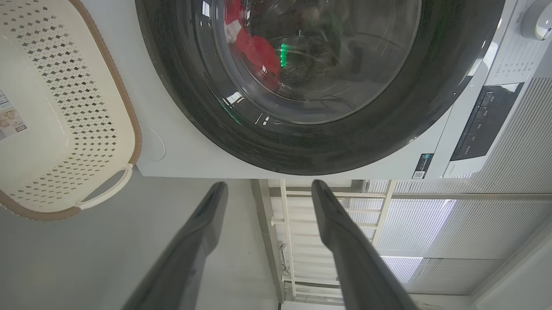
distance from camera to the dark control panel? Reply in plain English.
From the viewpoint of this photo, the dark control panel is 348 mm away.
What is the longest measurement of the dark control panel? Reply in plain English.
In the real world, the longest dimension of the dark control panel is about 138 mm.
